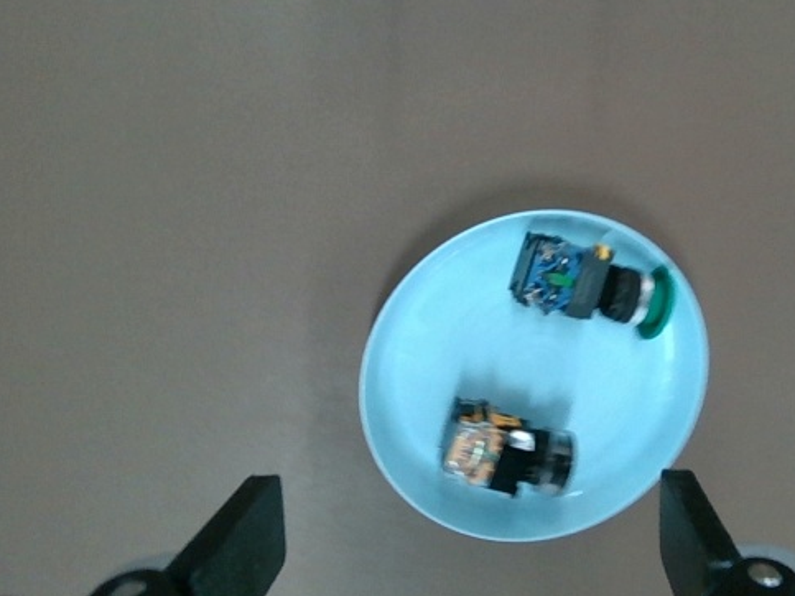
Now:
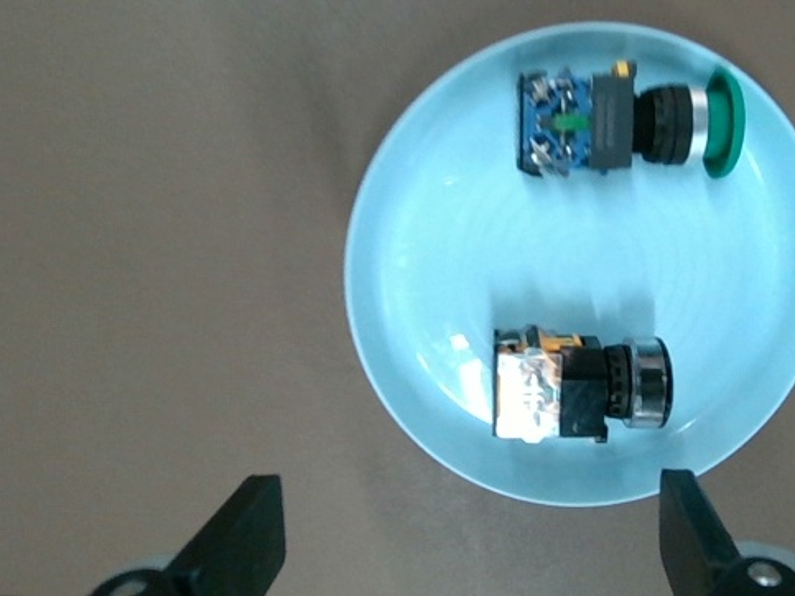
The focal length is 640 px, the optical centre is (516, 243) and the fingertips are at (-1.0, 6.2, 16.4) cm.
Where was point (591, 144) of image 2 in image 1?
[570, 298]
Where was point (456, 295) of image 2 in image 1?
[437, 365]
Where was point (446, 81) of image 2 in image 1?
[480, 226]
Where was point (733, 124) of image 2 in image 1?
[665, 308]
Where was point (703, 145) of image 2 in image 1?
[642, 317]
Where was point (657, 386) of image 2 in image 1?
[561, 466]
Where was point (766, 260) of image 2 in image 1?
[656, 395]
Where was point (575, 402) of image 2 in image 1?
[505, 467]
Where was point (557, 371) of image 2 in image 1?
[500, 442]
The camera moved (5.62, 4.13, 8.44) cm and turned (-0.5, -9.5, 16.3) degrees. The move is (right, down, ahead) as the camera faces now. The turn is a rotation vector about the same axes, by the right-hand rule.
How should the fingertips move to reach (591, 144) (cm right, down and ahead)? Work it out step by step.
Match in image 1: (570, 298)
Lens distortion: small
With the camera's turn undone = (570, 298) rotated by (0.5, 9.5, -16.3) degrees = (691, 261)
Shift in y = 261 - 144 = 117 px
Pixels from centre = 261 - 243 = 18 px
Depth = (focal length × move down - pixels from centre × move ahead) / shift = (640 × 4.13 - 18 × 8.44) / 117 = (2643.2 - 151.92) / 117 = 2491.28 / 117 = 21.3 cm
Right of the camera = (x - centre x) × depth / focal length = (591 - 516) × 21.3 / 640 = 2.5 cm
Down from the camera = (y - centre y) × depth / focal length = (144 - 243) × 21.3 / 640 = -3.3 cm
Offset = (right, down, depth) - fingertips = (2.5, -3.3, 21.3) - (-1.0, 6.2, 16.4) = (3.5, -9.5, 4.9) cm
Would closing now pinch that exact spot? no
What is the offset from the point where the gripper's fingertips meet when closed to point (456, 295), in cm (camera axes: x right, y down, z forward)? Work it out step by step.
Match in image 1: (437, 365)
Lens distortion: small
With the camera's turn undone = (437, 365) rotated by (0.5, 9.5, -16.3) degrees = (579, 361)
Shift in x = 579 - 456 = 123 px
Pixels from centre = 579 - 516 = 63 px
Depth = (focal length × move right - pixels from centre × move ahead) / shift = (640 × 5.62 - 63 × 8.44) / 123 = (3596.8 - 531.72) / 123 = 3065.08 / 123 = 24.9 cm
Right of the camera = (x - centre x) × depth / focal length = (456 - 516) × 24.9 / 640 = -2.3 cm
Down from the camera = (y - centre y) × depth / focal length = (295 - 243) × 24.9 / 640 = 2.0 cm
Offset = (right, down, depth) - fingertips = (-2.3, 2.0, 24.9) - (-1.0, 6.2, 16.4) = (-1.3, -4.2, 8.5) cm
Would closing now pinch that exact spot? no
